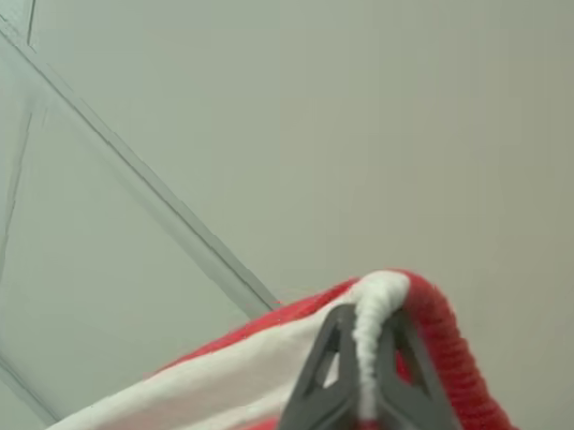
1. camera to the spot at pixel column 430, row 198 distance pls
(in mm)
The depth of the spot at pixel column 430, row 198 is 524 mm.
2. Find the depth of the spot at pixel column 475, row 331. (in mm)
The distance from the camera to the spot at pixel column 475, row 331 is 554 mm.
3. How far does the spot at pixel column 398, row 76 lie from the point of view of this shot? (in mm)
The range from the camera to the spot at pixel column 398, row 76 is 496 mm.
4. What's the camera depth reading for the spot at pixel column 246, row 114? (in mm)
From where the picture was taken, the spot at pixel column 246, row 114 is about 621 mm away.
